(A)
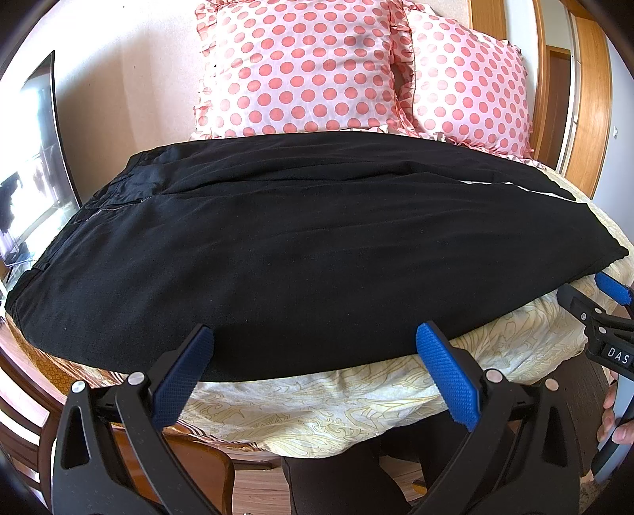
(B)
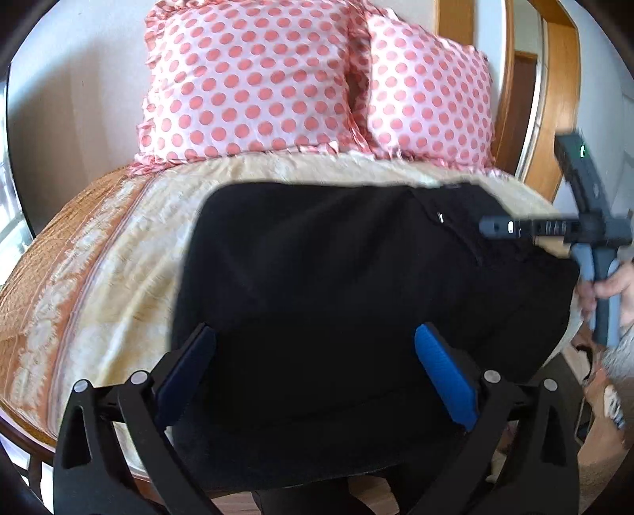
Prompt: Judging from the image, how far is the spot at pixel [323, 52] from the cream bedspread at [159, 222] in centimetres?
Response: 45 cm

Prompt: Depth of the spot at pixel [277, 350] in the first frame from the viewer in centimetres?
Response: 11 cm

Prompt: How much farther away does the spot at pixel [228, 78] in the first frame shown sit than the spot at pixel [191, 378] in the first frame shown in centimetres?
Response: 31 cm

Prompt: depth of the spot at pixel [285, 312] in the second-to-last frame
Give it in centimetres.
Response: 13 cm

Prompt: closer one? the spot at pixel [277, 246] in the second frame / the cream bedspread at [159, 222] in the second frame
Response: the spot at pixel [277, 246] in the second frame

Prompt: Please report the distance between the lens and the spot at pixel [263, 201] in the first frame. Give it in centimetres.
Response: 22 cm

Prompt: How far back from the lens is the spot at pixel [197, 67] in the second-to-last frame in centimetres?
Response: 44 cm

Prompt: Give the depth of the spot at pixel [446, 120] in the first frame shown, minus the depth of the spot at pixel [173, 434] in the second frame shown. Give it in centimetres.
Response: 36 cm

